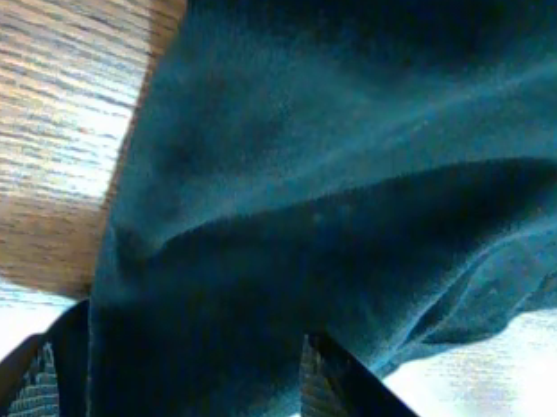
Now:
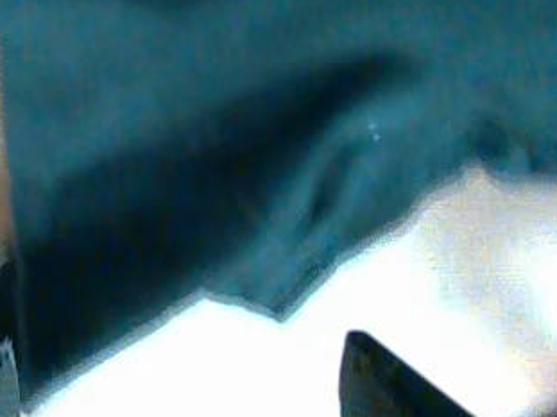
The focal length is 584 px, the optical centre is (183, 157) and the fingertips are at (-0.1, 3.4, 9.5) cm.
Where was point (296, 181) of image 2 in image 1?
[426, 289]
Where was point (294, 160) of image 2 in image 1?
[432, 265]
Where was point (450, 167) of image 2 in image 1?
out of view
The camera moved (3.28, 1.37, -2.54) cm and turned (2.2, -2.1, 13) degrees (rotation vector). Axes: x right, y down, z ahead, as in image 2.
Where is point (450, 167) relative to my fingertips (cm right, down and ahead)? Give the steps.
In image 1: out of view, so can't triangulate
Depth ≈ 18.9 cm
Right of the camera = (x − centre x) × depth ÷ focal length = (450 − 183) × 18.9 ÷ 584 = 8.6 cm
Down from the camera = (y − centre y) × depth ÷ focal length = (167 − 157) × 18.9 ÷ 584 = 0.3 cm
Offset = (right, down, depth) − fingertips = (8.6, 0.3, 18.9) − (-0.1, 3.4, 9.5) = (8.7, -3.1, 9.4) cm
Would the fingertips close on that exact spot? no
